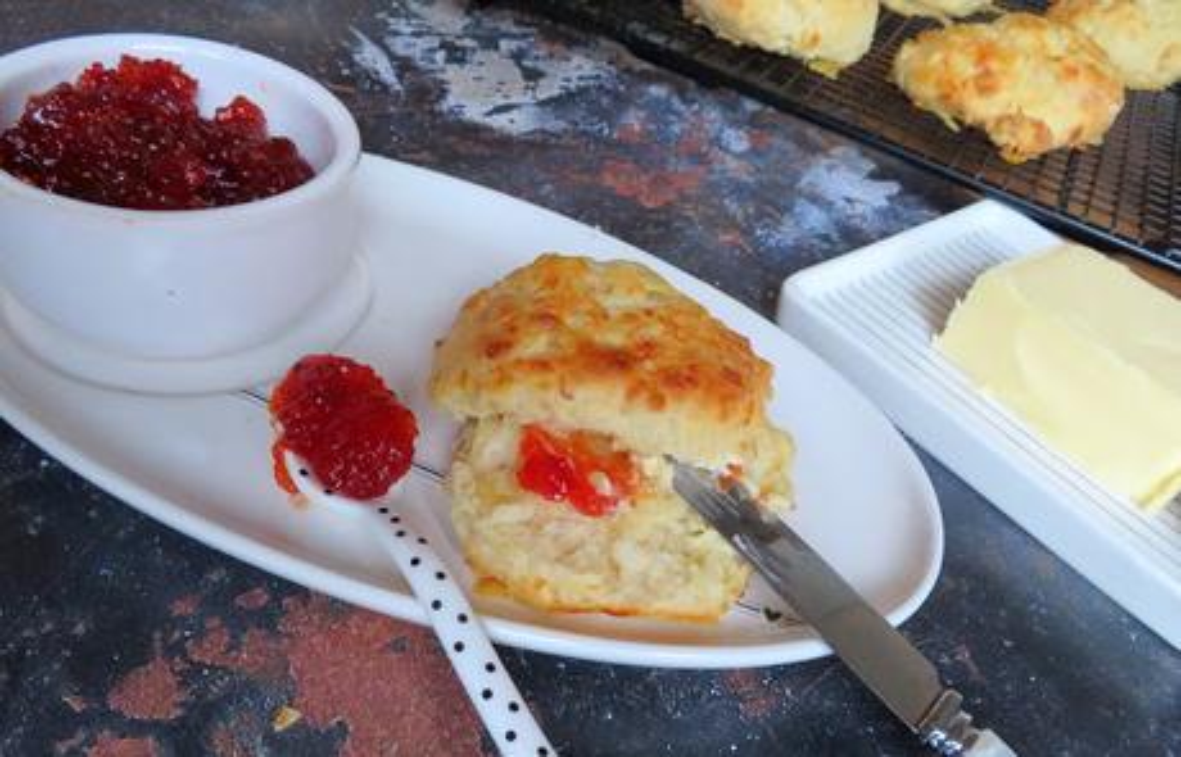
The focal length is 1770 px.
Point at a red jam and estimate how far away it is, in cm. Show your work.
Position in the image: (342, 427)
Opposite edges: (283, 378), (399, 478)
Size in pixels = √((399 − 283)² + (478 − 378)²) = 153 px
Physical size ≈ 2.9 cm
Distance = focal length × physical size ÷ size in pixels = 1770 × 2.9 ÷ 153 = 33.5 cm
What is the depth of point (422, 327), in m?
0.391
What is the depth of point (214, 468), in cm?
34.0
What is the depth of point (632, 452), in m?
0.336
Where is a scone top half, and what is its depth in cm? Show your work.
Position in the image: (614, 368)
Opposite edges: (458, 316), (789, 440)
Size in pixels = √((789 − 458)² + (440 − 316)²) = 353 px
Physical size ≈ 6.8 cm
Distance = focal length × physical size ÷ size in pixels = 1770 × 6.8 ÷ 353 = 34.1 cm
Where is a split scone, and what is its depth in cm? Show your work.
Position in the image: (602, 440)
Opposite edges: (532, 263), (671, 617)
Size in pixels = √((671 − 532)² + (617 − 263)²) = 380 px
Physical size ≈ 7.2 cm
Distance = focal length × physical size ÷ size in pixels = 1770 × 7.2 ÷ 380 = 33.5 cm
